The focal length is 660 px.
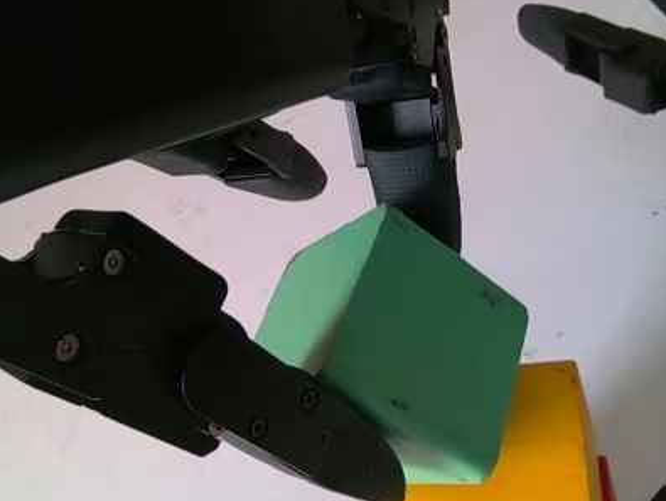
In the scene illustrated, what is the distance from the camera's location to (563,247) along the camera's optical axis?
0.333 m

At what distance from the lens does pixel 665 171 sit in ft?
1.124

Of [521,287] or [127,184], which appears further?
[127,184]

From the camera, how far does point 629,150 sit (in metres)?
0.358

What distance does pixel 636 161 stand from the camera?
352 millimetres

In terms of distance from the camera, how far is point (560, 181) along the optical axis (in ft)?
1.181

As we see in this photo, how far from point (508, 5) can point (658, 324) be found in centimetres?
28.1

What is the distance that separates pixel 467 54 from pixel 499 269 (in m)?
0.190

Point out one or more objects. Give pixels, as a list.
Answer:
- yellow block (521,496)
- green block (400,344)

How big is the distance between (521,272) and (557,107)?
123 millimetres

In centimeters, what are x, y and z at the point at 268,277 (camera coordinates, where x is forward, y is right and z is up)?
(36.4, -3.6, -1.5)

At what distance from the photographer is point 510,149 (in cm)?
38.6

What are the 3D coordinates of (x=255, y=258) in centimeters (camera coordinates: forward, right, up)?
(37.8, -4.5, -0.5)

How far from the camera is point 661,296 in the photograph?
301 millimetres

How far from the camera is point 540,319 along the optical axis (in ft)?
1.025

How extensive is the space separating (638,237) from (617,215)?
16 mm
